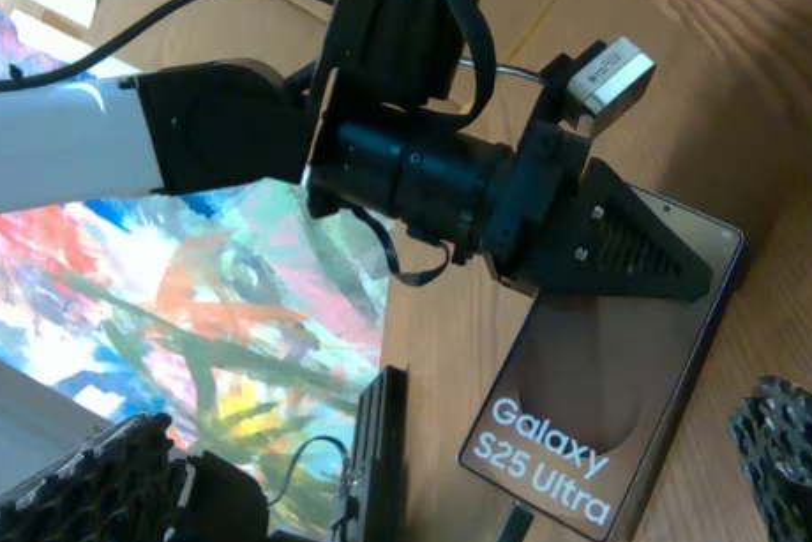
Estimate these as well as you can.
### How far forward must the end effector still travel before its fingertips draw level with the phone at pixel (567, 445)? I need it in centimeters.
12.8

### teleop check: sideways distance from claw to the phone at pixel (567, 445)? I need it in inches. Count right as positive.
+2.4

